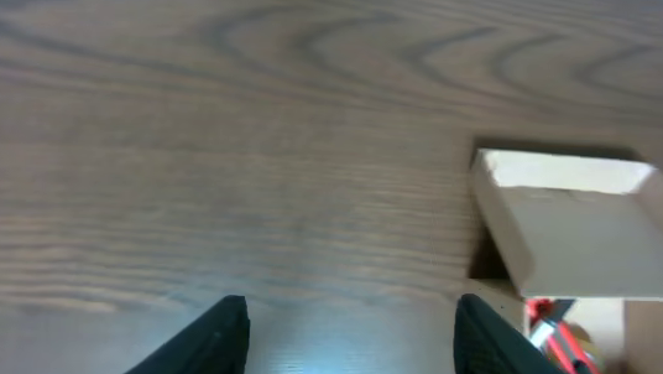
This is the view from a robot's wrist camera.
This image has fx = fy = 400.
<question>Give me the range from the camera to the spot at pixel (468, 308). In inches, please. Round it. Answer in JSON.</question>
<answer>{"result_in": 3}</answer>
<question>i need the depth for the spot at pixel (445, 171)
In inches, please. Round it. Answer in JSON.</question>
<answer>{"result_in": 16}</answer>
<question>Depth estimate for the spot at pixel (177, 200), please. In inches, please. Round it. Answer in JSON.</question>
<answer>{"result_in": 15}</answer>
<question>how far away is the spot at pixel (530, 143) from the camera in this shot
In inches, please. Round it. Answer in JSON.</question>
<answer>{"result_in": 16}</answer>
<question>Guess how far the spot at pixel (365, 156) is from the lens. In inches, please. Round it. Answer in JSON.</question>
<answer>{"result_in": 16}</answer>
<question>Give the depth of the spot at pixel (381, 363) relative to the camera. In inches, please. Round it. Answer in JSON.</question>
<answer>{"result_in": 15}</answer>
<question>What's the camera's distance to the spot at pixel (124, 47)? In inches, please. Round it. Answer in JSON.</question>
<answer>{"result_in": 15}</answer>
